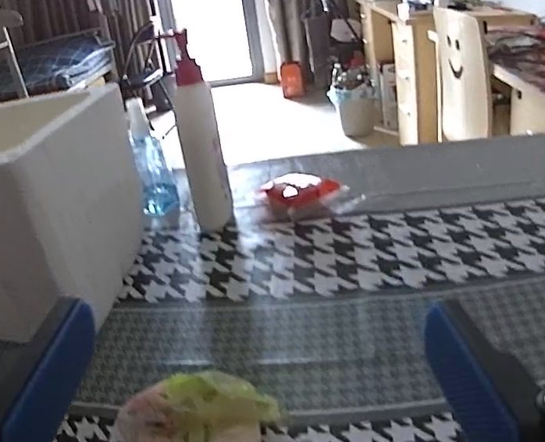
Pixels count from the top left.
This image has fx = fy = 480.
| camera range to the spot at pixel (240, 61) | 386.0 cm |
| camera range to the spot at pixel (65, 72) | 286.4 cm |
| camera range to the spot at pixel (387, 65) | 248.2 cm |
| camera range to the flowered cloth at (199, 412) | 25.0 cm |
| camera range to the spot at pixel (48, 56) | 317.0 cm |
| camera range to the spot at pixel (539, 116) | 79.2 cm |
